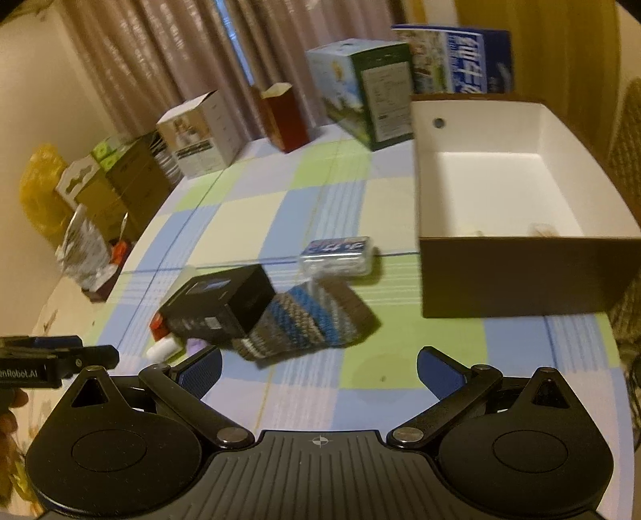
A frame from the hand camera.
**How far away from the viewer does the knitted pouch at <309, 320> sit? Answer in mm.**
approximately 297 mm

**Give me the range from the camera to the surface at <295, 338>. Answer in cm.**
approximately 29.5 cm

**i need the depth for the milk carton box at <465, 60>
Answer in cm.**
approximately 38.4 cm

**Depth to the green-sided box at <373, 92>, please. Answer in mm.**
approximately 448 mm

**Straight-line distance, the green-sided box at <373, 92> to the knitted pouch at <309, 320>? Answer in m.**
approximately 0.410 m

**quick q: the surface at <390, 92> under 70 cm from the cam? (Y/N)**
Y

